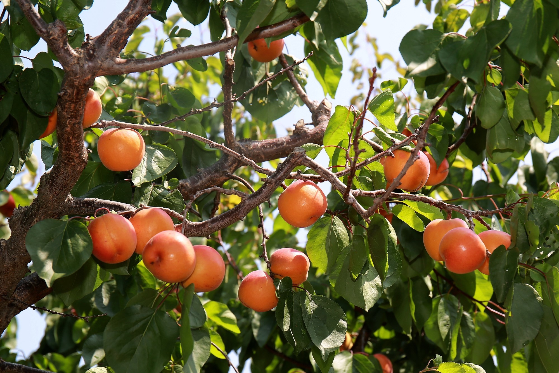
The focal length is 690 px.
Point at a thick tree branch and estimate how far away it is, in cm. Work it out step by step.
Position in the image: (196, 49)
Edge pixels: (97, 74), (308, 20)
Apparent span = √((308 - 97)² + (74 - 20)²) = 218 px
Physical span ≈ 20.5 cm
Depth = focal length × physical span / apparent span = 690 × 20.5 / 218 = 64.9 cm
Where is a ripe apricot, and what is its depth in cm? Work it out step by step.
Position in the image: (169, 256)
Edge pixels: (148, 241), (191, 272)
Apparent span = √((191 - 148)² + (272 - 241)²) = 53 px
Physical span ≈ 4.9 cm
Depth = focal length × physical span / apparent span = 690 × 4.9 / 53 = 63.8 cm
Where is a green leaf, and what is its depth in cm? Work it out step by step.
Position in the image: (58, 247)
Edge pixels: (31, 259), (89, 234)
Apparent span = √((89 - 31)² + (259 - 234)²) = 63 px
Physical span ≈ 5.6 cm
Depth = focal length × physical span / apparent span = 690 × 5.6 / 63 = 61.3 cm
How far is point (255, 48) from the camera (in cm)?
92.9
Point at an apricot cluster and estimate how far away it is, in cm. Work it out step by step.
Position in the image: (156, 248)
Edge pixels: (90, 222), (224, 274)
Apparent span = √((224 - 90)² + (274 - 222)²) = 144 px
Physical span ≈ 13.3 cm
Depth = focal length × physical span / apparent span = 690 × 13.3 / 144 = 63.7 cm
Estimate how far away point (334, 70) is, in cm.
96.5
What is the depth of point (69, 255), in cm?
60.8
